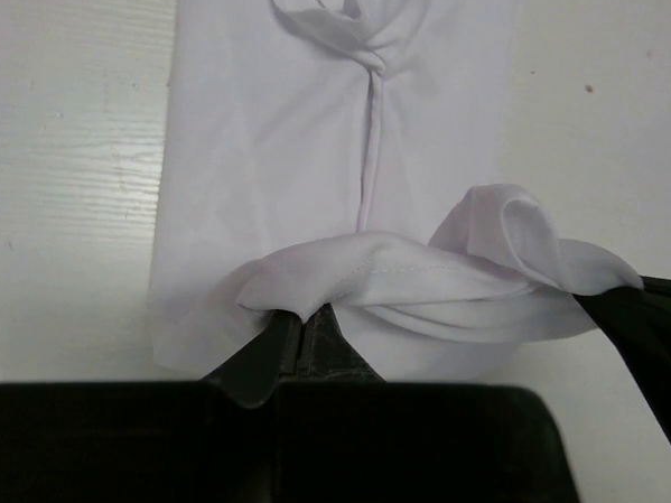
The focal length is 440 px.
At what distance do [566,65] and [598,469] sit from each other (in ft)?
1.059

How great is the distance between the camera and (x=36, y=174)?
0.224m

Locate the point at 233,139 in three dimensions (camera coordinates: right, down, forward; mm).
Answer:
(-60, -66, 258)

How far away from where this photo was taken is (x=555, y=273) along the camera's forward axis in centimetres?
17.1

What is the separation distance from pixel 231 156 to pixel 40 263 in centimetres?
11.7

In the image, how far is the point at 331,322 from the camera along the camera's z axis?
4.65 inches

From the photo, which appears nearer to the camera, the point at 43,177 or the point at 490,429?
the point at 490,429

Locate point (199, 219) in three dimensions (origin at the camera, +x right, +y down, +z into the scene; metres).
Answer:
(-0.078, -0.019, 0.251)

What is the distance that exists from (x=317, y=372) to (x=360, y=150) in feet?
0.721

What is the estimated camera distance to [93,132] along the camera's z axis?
0.233 meters

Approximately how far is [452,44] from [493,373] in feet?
0.772

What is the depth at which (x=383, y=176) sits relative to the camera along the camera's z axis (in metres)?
0.290

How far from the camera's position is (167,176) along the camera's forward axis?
0.245m

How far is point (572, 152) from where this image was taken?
34.4cm

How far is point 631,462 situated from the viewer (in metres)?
0.369

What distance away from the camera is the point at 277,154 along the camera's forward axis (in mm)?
266

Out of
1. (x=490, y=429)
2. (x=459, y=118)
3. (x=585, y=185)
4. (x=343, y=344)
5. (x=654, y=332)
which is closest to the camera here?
(x=490, y=429)

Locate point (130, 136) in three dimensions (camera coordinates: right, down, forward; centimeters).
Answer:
(-11.3, -6.3, 23.9)

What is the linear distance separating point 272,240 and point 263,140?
60 mm

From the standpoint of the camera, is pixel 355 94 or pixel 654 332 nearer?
pixel 654 332

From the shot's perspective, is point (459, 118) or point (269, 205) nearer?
point (269, 205)

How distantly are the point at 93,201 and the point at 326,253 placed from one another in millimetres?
151

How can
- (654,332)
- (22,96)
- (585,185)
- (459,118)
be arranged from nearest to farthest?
(654,332) → (22,96) → (459,118) → (585,185)
